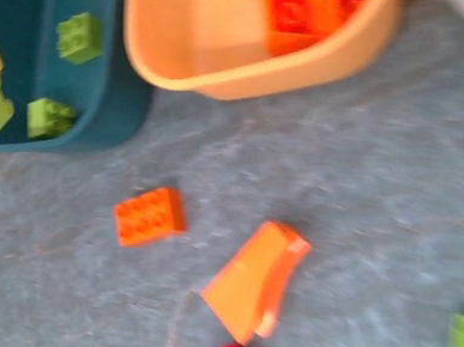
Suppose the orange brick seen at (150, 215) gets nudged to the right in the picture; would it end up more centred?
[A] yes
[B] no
[A] yes
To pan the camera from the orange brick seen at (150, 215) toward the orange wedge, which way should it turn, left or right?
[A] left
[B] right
[B] right
